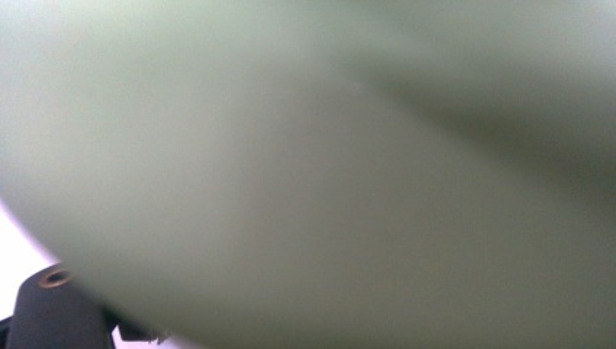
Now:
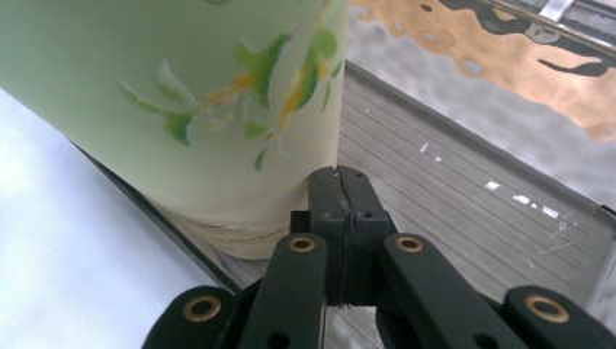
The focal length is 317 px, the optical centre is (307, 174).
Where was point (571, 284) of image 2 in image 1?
out of view
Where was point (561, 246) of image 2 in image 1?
out of view
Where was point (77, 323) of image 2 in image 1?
out of view
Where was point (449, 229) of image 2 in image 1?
out of view
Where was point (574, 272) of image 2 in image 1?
out of view
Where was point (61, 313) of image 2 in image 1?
out of view
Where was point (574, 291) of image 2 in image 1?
out of view
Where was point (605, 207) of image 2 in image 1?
out of view
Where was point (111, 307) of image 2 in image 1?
out of view
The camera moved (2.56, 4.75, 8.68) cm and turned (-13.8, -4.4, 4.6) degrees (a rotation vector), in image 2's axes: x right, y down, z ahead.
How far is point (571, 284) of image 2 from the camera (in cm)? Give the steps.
Match in image 1: out of view, so can't triangulate
Depth by eye ≈ 15.2 cm
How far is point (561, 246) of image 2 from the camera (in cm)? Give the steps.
Match in image 1: out of view, so can't triangulate
Depth by eye ≈ 15.9 cm
